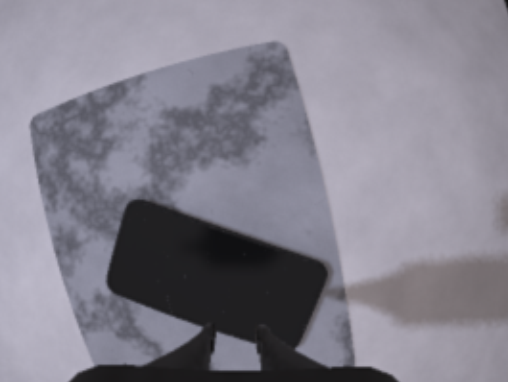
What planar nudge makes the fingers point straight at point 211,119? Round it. left: 2 cm / up: 12 cm
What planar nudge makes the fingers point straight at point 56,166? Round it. left: 14 cm / up: 9 cm
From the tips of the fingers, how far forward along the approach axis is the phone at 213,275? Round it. 7 cm
